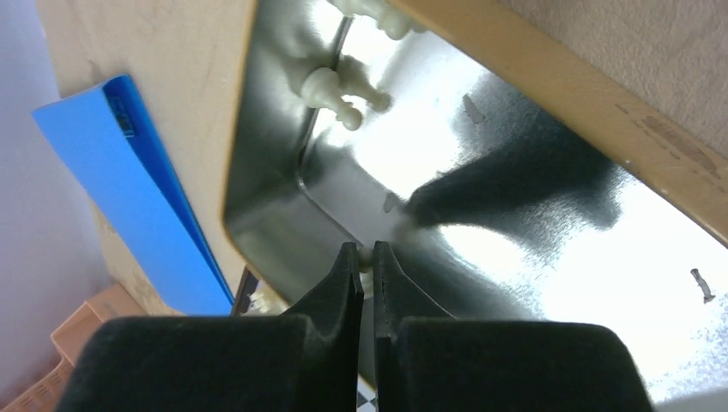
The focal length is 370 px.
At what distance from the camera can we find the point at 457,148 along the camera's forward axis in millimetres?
127

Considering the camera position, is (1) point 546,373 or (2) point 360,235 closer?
(1) point 546,373

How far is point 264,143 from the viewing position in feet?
0.46

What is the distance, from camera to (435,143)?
0.428 ft

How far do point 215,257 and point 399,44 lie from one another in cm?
22.9

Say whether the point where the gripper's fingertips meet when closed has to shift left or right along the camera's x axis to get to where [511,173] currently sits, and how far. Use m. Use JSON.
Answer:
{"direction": "right", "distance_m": 0.047}

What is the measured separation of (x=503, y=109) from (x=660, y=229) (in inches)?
2.17

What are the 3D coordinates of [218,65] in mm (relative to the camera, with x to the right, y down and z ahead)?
(-75, -72, 182)

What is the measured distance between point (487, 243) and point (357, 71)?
79 mm

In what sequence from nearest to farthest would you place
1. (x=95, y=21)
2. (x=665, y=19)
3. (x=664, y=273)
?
1. (x=665, y=19)
2. (x=664, y=273)
3. (x=95, y=21)

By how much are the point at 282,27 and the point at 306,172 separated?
8.1cm

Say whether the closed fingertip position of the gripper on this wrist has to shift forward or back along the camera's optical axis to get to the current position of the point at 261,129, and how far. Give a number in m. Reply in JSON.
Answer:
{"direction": "back", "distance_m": 0.019}

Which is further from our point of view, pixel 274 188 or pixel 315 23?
pixel 274 188

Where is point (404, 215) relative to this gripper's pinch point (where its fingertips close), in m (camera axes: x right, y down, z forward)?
(0.016, -0.014, 0.005)

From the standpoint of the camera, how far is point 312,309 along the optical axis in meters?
0.08

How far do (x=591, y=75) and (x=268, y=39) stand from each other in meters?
0.08

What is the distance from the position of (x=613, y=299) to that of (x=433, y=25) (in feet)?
0.35

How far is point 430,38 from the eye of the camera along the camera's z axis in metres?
0.12

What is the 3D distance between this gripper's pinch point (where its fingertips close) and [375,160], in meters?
0.04

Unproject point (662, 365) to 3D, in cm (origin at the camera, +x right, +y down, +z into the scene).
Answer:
(9.6, 5.1, 12.2)

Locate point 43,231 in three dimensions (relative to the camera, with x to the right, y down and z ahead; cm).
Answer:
(-38.5, 2.3, 43.3)

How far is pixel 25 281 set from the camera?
45.7 centimetres

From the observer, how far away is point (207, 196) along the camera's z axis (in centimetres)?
25.0

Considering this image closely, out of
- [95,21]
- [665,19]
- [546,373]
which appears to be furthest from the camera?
[95,21]

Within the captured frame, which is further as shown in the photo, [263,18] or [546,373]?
[263,18]

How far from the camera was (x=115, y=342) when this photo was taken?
0.107 feet

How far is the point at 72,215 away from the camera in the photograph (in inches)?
17.72
